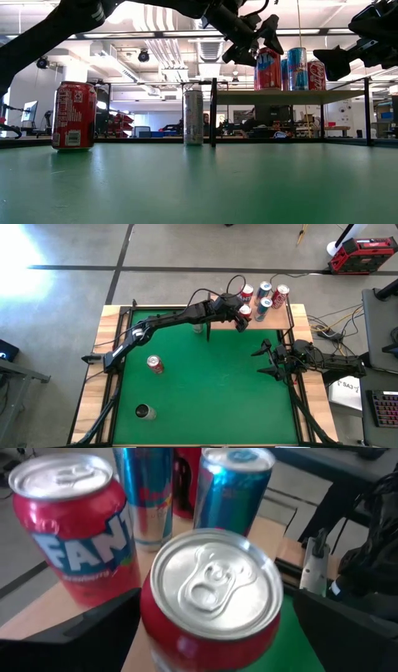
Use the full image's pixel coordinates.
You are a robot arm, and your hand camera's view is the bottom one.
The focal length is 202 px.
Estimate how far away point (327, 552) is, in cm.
47.3
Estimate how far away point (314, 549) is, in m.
0.470
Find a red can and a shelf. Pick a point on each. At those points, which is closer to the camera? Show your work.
Red can: pixel (71, 541), depth ~ 11.8 cm
Shelf: pixel (62, 603), depth ~ 19.1 cm
Compare the depths: 11.8 < 19.1
Closer: red can
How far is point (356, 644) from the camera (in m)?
0.070
